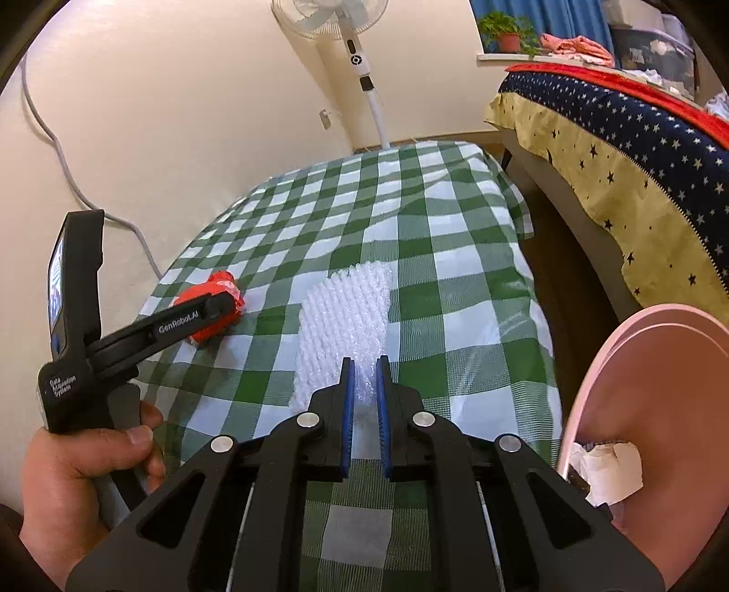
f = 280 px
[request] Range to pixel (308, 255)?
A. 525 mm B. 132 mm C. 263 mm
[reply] C. 263 mm
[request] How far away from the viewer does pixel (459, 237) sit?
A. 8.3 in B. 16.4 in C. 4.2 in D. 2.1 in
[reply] A. 8.3 in
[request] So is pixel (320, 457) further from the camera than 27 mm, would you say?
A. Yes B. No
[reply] A. Yes
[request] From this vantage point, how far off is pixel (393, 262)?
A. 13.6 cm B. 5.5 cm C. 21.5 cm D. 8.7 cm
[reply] C. 21.5 cm
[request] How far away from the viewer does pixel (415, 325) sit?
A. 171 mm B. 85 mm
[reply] A. 171 mm
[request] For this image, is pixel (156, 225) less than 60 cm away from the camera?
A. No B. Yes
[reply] B. Yes
